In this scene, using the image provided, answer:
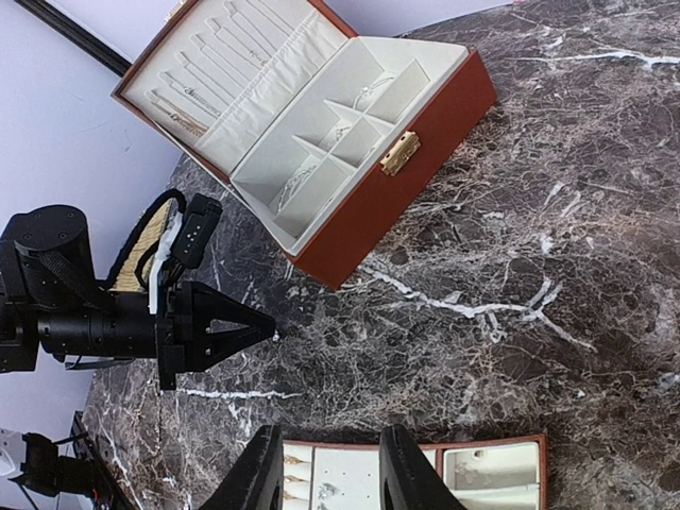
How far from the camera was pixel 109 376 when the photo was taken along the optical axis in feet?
1.753

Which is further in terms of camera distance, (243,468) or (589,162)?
(589,162)

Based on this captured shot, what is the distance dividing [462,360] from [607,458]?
0.113 m

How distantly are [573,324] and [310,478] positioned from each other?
0.200 metres

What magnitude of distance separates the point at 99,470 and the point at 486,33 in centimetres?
80.5

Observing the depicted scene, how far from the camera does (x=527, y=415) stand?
178 mm

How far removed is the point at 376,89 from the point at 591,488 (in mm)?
422

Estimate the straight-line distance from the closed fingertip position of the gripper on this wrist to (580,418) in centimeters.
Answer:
16.0

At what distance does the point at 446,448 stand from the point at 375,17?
530mm

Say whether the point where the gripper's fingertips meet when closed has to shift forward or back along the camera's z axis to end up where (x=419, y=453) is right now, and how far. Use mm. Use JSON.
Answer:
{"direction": "back", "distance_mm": 20}

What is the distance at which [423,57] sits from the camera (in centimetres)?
31.1

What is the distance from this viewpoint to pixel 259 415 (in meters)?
0.301

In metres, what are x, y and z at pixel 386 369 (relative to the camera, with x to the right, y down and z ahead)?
(0.040, 0.081, 0.250)

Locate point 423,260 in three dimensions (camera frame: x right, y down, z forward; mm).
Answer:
(71, 4, 270)

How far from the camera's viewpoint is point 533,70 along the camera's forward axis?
0.899ft

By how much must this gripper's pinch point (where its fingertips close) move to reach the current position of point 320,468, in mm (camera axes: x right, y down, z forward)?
(-7, 92, 125)

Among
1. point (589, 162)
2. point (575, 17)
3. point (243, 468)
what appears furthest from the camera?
point (575, 17)

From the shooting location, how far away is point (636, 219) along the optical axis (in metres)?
0.177

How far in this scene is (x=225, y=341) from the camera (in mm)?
299

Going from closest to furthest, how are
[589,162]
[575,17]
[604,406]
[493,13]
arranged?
[604,406] → [589,162] → [575,17] → [493,13]

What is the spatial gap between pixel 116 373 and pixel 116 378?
0.011m

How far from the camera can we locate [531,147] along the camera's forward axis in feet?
0.815

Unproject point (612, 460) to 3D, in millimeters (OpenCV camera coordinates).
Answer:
(154, 112, 135)

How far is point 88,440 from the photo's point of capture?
0.506m

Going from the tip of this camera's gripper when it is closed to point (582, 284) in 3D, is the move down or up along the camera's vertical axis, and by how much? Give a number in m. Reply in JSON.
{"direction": "up", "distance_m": 0.034}

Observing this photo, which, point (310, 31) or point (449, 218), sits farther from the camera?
point (310, 31)

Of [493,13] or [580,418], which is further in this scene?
[493,13]
